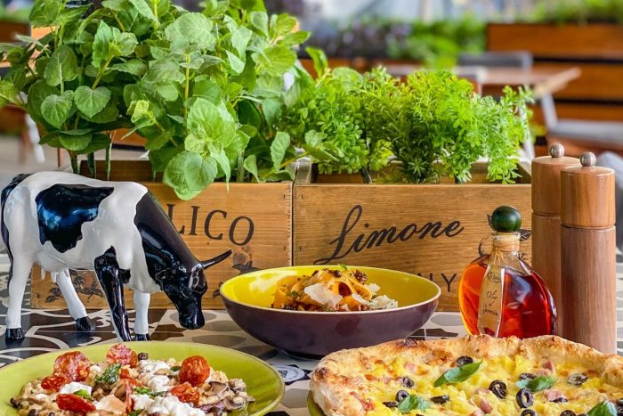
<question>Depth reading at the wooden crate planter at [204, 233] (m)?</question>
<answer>1.62 m</answer>
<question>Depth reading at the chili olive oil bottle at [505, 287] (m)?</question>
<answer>1.42 m</answer>
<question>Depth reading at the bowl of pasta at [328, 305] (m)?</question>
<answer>1.44 m</answer>
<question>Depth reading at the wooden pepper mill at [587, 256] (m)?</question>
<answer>1.39 m</answer>
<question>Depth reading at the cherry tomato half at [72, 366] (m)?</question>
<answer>1.30 m</answer>
